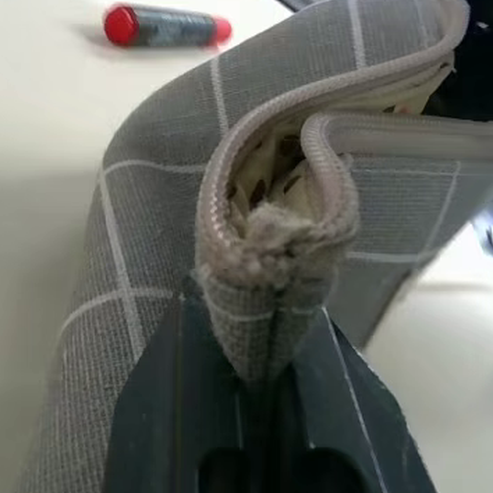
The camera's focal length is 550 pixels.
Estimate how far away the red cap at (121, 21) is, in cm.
26.8
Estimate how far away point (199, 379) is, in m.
0.062
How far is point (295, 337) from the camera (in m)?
0.063
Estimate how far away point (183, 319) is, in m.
0.073
